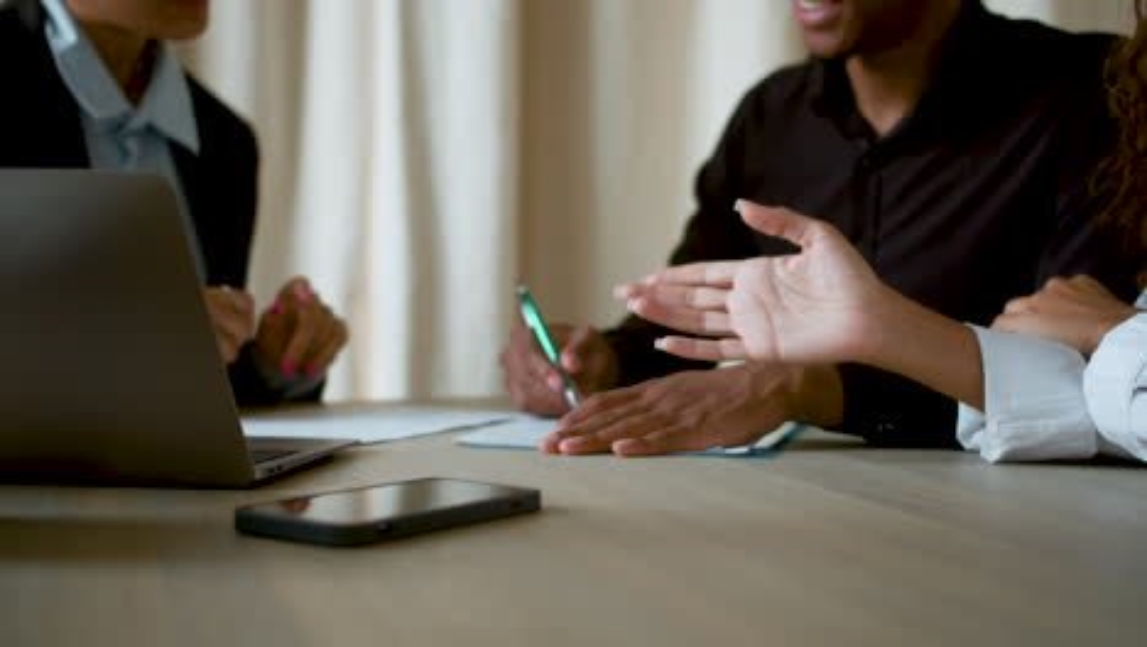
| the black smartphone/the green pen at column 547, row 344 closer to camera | black smartphone |
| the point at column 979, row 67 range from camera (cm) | 159 |
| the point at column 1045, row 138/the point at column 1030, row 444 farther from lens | point at column 1045, row 138 |
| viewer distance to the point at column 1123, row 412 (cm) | 109 |
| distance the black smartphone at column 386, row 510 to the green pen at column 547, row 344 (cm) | 44 |
